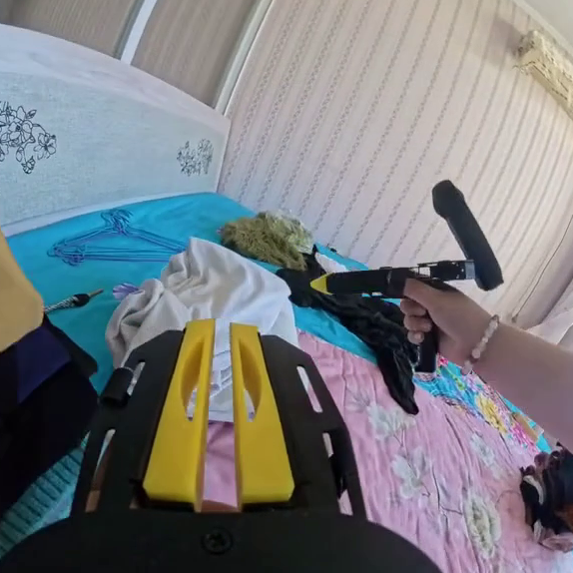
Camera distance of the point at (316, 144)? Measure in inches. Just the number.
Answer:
67.0
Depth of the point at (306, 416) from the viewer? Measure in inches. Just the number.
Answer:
3.1
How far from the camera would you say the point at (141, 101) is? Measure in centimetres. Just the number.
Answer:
75.6
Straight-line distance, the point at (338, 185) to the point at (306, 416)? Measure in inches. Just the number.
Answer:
73.6
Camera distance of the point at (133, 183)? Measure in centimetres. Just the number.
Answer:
90.2
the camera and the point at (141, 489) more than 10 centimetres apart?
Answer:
no
